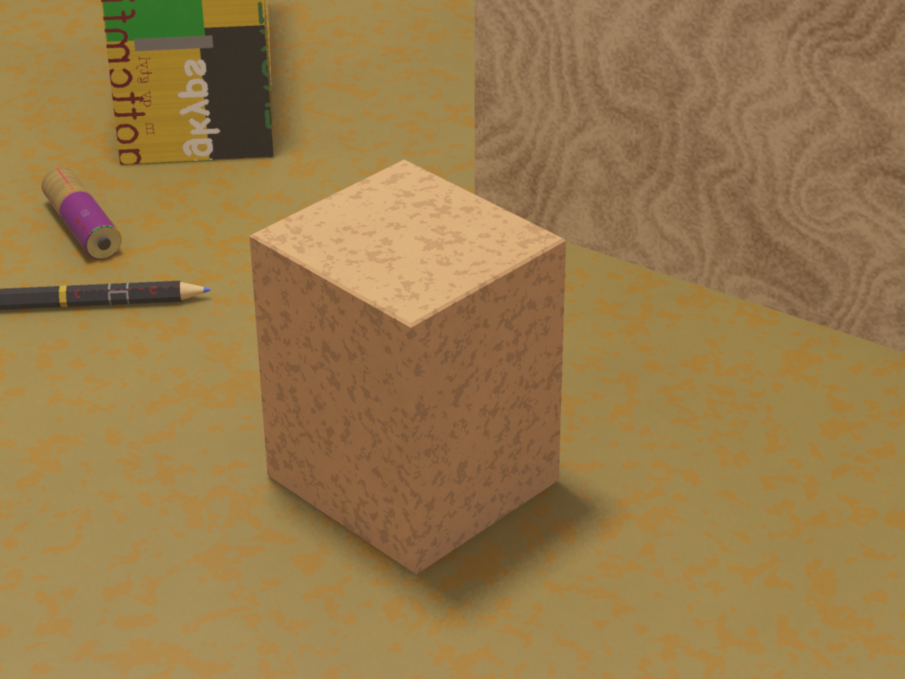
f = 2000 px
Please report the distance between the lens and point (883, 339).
~694 mm
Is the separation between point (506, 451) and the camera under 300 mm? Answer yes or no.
No
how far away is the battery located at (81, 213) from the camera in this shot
~745 mm
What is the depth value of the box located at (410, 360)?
~553 mm
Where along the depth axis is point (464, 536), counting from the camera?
~608 mm
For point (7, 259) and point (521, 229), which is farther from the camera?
Point (7, 259)
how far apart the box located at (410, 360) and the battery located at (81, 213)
~236 mm
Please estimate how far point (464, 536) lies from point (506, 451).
~29 mm
